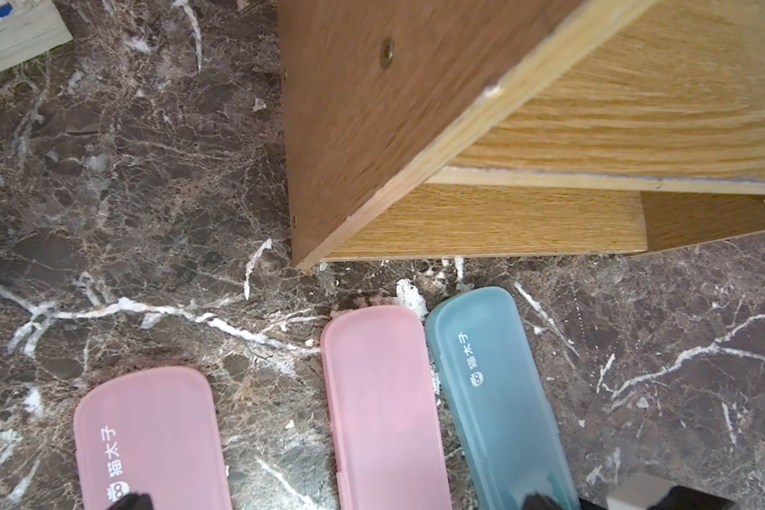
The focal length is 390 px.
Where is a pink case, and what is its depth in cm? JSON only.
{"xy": [391, 478], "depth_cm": 26.3}
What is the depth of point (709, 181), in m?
0.145
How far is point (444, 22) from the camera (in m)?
0.095
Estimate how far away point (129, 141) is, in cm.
25.1
